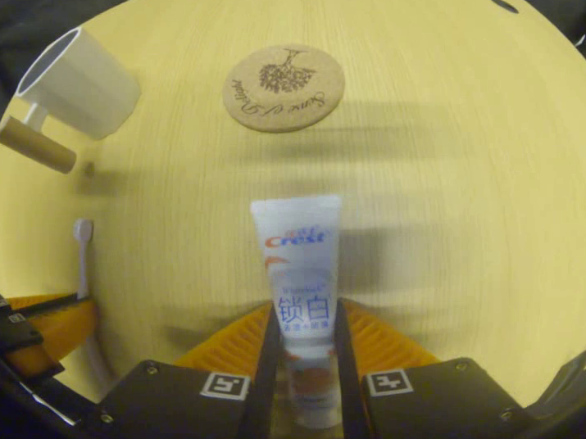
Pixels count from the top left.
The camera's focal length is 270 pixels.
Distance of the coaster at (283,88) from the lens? Close to 176 mm.
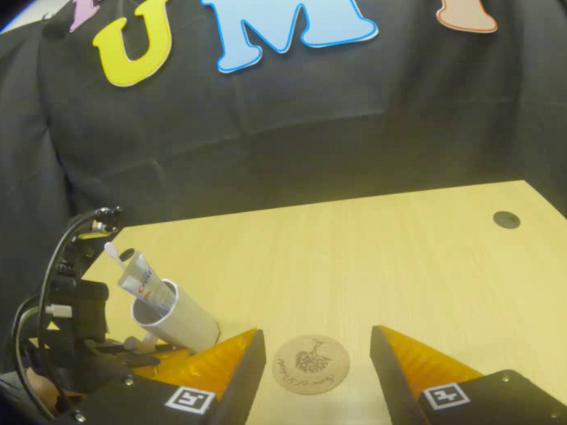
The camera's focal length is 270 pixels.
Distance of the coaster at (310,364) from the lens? Close to 260 mm.
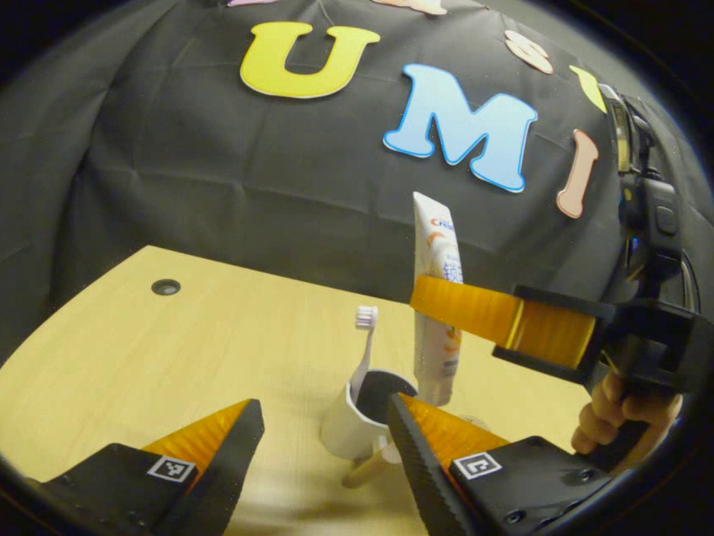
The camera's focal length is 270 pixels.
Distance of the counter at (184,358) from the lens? Close to 312 mm.
